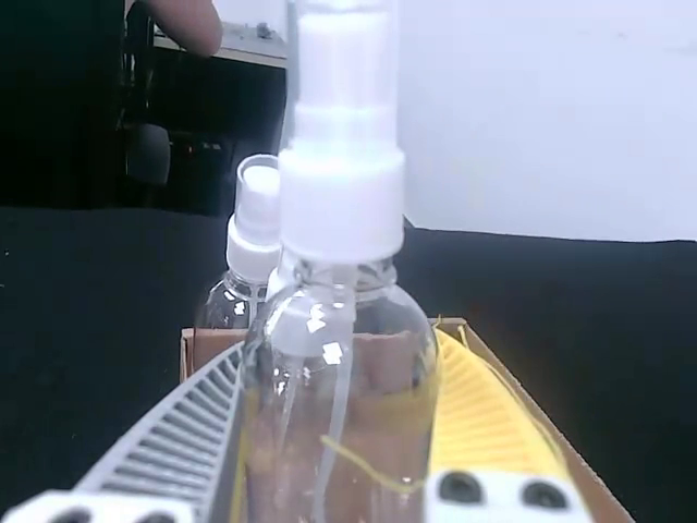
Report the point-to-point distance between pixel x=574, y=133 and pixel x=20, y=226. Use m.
0.818 metres
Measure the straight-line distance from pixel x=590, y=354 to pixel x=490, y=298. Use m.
0.090 metres
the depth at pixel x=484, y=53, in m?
1.061 metres
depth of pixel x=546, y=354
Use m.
0.389 metres
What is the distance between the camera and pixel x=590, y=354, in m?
0.404 metres
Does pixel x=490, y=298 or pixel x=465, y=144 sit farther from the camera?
Pixel x=465, y=144
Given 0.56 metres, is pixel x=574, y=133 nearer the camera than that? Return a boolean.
False
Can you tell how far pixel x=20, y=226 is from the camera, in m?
0.372 metres
